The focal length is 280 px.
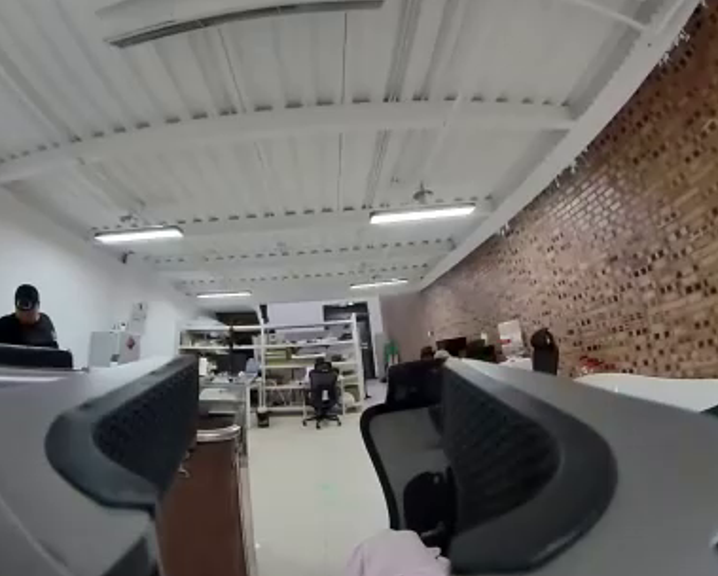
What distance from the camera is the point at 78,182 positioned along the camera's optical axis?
6.790 ft

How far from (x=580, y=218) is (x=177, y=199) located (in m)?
4.165

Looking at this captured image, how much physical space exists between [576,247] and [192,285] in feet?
20.590

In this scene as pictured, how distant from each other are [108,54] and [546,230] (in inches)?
160.44

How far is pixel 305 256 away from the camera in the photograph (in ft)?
16.481

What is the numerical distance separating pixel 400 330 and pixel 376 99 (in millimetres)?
5700

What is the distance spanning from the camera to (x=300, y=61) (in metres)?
1.412

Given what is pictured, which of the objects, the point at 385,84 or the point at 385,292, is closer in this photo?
the point at 385,84

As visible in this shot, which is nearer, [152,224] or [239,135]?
[239,135]

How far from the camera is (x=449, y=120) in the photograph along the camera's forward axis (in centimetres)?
188.5

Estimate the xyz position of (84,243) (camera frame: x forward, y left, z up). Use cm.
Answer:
(306.4, 398.0, 42.4)

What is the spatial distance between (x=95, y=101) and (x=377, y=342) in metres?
6.267

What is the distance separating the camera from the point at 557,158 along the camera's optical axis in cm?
236.8

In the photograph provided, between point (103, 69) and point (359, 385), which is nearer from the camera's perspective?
point (103, 69)

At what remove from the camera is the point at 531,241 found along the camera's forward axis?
3069 millimetres

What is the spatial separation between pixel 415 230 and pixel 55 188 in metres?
5.005

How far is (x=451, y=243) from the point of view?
17.229ft

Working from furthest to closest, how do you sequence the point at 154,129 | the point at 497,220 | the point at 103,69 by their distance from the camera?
the point at 497,220, the point at 154,129, the point at 103,69

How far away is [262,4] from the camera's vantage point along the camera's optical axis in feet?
2.586

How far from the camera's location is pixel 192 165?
2.235 m

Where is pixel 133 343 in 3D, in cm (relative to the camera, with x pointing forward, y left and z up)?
(357.5, 326.2, -100.1)

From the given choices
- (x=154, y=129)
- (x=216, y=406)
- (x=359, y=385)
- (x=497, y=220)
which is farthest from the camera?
(x=359, y=385)

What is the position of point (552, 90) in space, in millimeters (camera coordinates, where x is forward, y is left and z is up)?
(1879, -1742, 1567)
